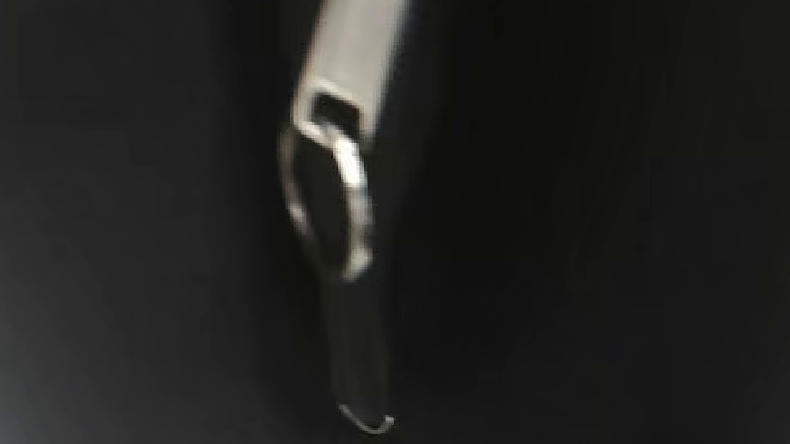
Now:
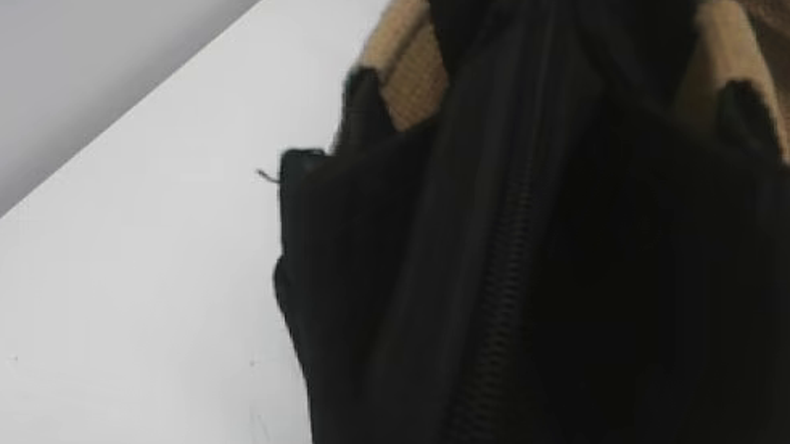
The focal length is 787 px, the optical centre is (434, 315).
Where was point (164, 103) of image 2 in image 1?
out of view
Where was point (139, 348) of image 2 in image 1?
out of view
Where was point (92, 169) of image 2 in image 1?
out of view
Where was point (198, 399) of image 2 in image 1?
out of view
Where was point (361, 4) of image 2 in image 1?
out of view
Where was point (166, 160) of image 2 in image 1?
out of view
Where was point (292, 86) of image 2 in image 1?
out of view
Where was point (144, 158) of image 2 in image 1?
out of view
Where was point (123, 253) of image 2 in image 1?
out of view
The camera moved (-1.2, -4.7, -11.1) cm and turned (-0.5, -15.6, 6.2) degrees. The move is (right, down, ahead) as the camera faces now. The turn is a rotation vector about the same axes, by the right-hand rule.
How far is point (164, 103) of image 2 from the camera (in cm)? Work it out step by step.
Match in image 1: out of view, so can't triangulate
Depth by eye ~ 44.1 cm
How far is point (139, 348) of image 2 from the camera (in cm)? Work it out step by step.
Match in image 1: out of view, so can't triangulate
Depth by eye ~ 35.6 cm
